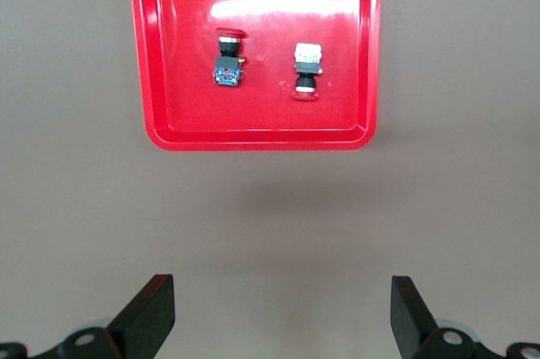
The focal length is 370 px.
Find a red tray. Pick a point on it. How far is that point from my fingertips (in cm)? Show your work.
Where the fingertips would meet: pixel (284, 283), depth ≈ 16.4 cm
Red tray: pixel (190, 122), depth ≈ 55.4 cm
Forward = object depth - fingertip depth = 55.4 - 16.4 = 39.0 cm
Right of the fingertips ≈ -16.5 cm
Down from the fingertips ≈ -9.5 cm
Distance = √(forward² + right² + down²) = √(39.0² + (-16.5)² + (-9.5)²) = 43.4 cm
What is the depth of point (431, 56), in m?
0.533
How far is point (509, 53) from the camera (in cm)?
53.1
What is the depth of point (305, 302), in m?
0.626
